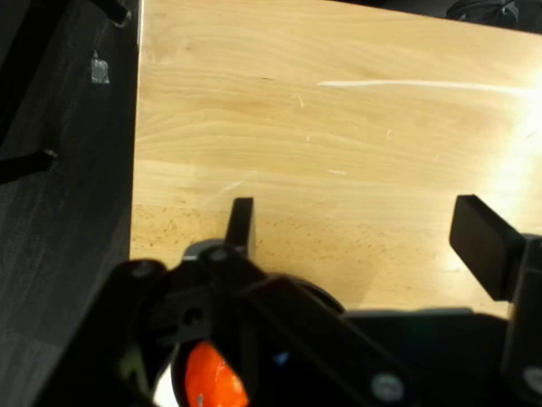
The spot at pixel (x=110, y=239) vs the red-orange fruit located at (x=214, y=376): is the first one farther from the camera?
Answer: yes
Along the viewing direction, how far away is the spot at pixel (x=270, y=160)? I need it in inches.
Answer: 15.7 inches
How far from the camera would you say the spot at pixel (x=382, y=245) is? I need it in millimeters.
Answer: 408 millimeters
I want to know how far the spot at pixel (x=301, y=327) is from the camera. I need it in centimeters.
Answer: 7.9 centimeters
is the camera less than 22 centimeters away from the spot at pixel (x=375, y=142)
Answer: no
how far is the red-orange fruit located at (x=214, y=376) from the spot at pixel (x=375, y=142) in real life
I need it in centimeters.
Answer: 26.2 centimeters
